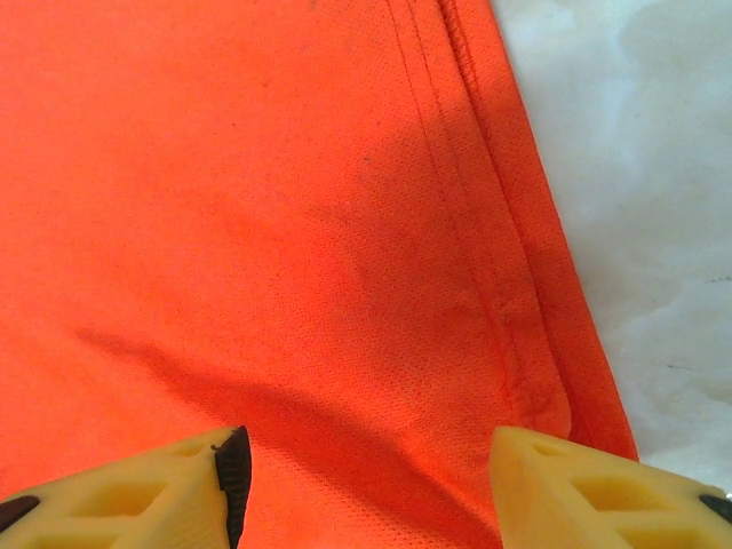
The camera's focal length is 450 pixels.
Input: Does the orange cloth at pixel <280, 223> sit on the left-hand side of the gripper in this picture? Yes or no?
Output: yes
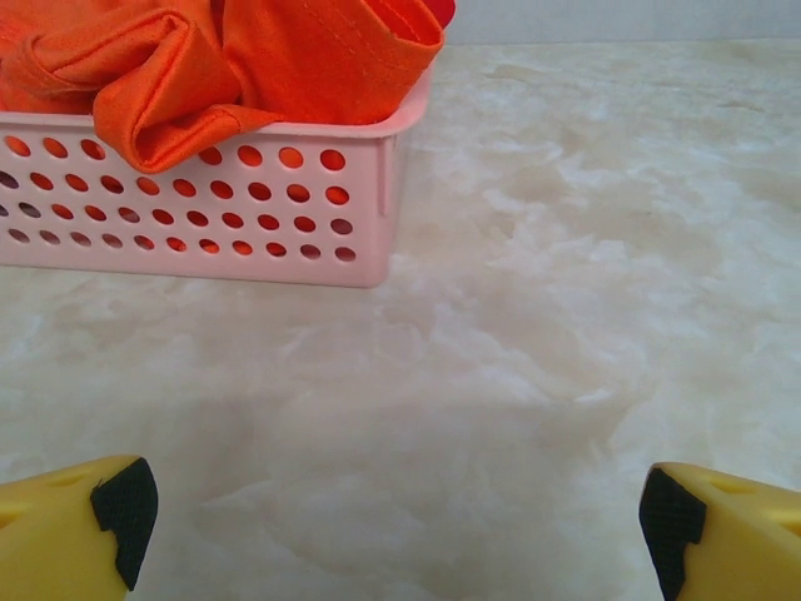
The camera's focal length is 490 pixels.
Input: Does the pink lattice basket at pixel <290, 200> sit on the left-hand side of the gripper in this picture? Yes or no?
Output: yes
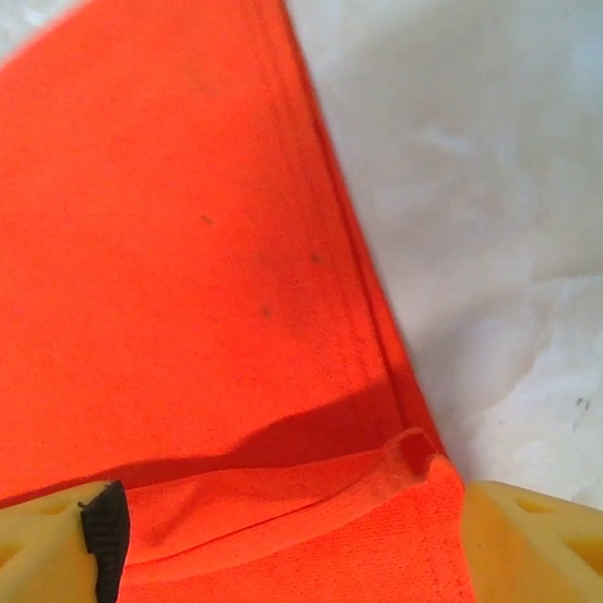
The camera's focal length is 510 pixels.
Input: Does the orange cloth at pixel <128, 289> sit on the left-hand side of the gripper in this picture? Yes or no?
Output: yes
